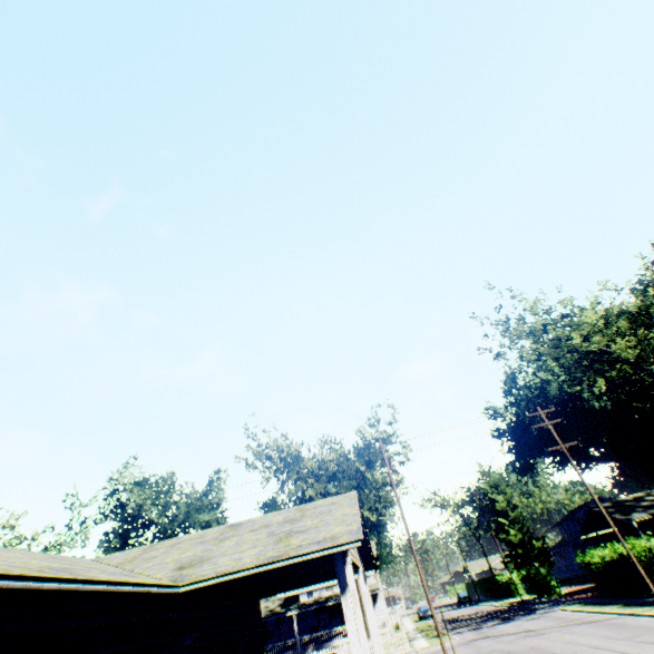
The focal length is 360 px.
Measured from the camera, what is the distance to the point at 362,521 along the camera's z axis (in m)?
14.9

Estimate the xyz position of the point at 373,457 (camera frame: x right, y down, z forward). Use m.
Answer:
(5.38, 15.23, 41.80)

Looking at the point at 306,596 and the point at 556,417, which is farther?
the point at 556,417

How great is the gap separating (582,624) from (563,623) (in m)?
2.32

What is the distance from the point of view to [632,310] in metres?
34.6

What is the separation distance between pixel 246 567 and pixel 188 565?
2496mm

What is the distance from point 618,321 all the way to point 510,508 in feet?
123

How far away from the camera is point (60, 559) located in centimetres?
962

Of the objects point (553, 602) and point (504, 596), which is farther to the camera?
point (504, 596)

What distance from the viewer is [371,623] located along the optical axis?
13.6m

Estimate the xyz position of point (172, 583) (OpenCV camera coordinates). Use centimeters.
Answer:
(-348, 576, 801)

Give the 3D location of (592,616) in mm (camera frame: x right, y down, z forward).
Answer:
(16629, 18246, 23049)

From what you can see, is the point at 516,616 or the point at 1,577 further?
the point at 516,616

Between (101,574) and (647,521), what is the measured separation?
5261 cm

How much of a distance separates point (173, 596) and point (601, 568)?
3407 cm

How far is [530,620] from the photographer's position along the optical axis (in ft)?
91.3

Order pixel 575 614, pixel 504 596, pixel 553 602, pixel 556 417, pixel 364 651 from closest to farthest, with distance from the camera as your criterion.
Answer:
pixel 364 651, pixel 575 614, pixel 553 602, pixel 504 596, pixel 556 417

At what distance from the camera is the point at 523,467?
74.7 m

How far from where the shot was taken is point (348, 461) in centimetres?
3979

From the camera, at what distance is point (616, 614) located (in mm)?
21841

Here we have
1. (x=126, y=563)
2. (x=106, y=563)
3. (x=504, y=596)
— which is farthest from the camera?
(x=504, y=596)

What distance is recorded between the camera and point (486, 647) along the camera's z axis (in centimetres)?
2150

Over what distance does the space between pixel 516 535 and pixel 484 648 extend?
4336 centimetres
